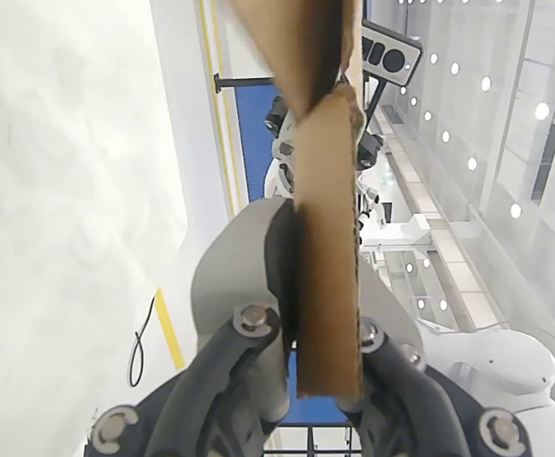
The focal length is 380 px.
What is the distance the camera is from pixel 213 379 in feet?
0.26

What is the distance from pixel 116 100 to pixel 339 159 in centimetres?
44.7

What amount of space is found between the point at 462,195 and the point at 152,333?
19.576 ft

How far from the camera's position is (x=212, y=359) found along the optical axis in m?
0.08

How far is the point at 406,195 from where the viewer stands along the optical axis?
699.1 centimetres

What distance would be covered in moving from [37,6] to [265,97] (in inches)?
114.75

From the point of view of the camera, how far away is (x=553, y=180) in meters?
4.55

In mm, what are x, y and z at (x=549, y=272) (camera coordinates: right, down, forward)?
(3561, 574, 4659)

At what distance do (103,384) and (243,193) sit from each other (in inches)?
133.07

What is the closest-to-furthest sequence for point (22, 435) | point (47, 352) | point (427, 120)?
point (22, 435), point (47, 352), point (427, 120)

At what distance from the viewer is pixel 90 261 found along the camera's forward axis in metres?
0.43

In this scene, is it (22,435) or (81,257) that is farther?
(81,257)

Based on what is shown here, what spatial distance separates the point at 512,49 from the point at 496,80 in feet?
1.76

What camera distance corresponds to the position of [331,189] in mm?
109

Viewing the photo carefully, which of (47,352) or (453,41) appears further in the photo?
(453,41)

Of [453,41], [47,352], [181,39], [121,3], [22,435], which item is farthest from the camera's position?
[453,41]

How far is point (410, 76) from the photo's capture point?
0.31 metres

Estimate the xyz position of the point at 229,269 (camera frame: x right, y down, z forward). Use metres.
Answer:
(-0.012, 0.011, 0.101)

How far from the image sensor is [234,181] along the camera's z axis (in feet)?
11.72

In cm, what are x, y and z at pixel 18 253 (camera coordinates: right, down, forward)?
(-21.2, 2.0, 32.5)

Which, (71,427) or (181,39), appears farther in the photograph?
(181,39)

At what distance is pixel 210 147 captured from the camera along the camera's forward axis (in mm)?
2920

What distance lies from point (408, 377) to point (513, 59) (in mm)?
6467
